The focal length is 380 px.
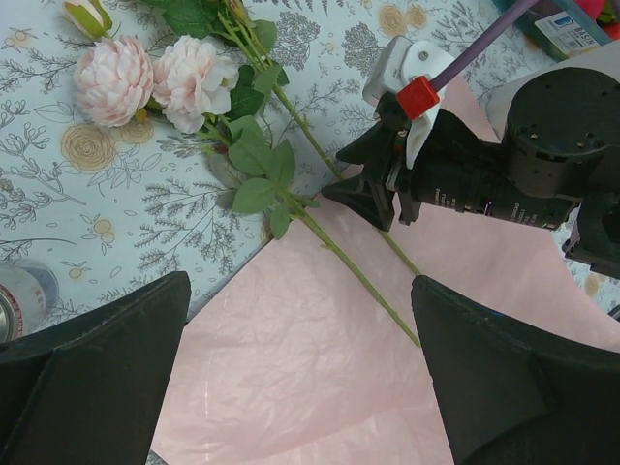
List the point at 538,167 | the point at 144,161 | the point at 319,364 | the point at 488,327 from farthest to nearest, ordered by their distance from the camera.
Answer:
the point at 319,364, the point at 144,161, the point at 538,167, the point at 488,327

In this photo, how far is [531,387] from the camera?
0.07 meters

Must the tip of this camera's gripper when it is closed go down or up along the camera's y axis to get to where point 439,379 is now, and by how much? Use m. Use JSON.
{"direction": "down", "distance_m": 0.027}

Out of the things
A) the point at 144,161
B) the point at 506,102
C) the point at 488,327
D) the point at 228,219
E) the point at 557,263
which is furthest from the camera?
the point at 557,263

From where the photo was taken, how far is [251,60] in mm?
349

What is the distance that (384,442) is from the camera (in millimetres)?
430

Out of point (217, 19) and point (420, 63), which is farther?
point (217, 19)

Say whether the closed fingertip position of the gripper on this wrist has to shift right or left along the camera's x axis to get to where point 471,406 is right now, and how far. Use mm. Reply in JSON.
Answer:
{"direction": "right", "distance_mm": 45}

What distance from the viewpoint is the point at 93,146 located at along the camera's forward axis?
1.011 ft

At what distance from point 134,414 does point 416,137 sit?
0.749 feet

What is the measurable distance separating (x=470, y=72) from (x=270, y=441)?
50.3 cm

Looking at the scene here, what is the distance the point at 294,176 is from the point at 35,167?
22.2 cm

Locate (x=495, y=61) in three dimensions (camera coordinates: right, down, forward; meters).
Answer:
(0.267, -0.241, 0.519)

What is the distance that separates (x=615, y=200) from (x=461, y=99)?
30.3 cm

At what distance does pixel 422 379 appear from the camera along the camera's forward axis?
0.46 meters

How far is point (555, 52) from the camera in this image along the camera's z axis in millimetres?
555

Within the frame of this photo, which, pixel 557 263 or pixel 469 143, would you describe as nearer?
pixel 469 143

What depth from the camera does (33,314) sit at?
0.673 ft

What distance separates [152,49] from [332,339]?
1.064 feet

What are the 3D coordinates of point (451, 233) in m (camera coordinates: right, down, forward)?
(0.189, -0.003, 0.478)

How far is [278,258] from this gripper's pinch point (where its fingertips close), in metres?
0.23

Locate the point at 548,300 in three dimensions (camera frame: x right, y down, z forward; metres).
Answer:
(0.372, 0.098, 0.568)

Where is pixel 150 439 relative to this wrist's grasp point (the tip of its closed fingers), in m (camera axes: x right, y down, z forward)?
(-0.045, 0.044, -0.034)

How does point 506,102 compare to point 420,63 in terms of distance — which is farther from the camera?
point 506,102

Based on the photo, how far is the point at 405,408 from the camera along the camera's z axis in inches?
17.50

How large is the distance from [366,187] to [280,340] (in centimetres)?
17.2

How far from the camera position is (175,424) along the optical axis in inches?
12.94
